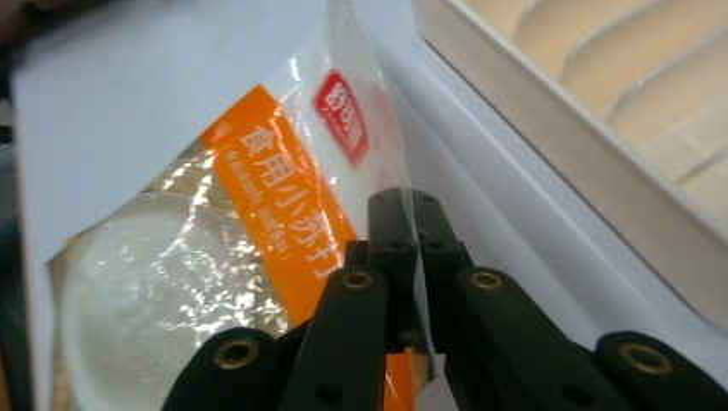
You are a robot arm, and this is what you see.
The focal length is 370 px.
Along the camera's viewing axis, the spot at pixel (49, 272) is 7 inches out.
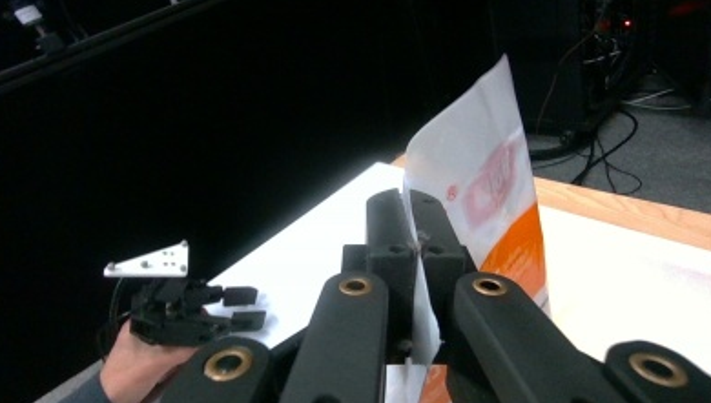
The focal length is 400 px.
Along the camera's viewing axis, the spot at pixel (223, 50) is 44 inches out.
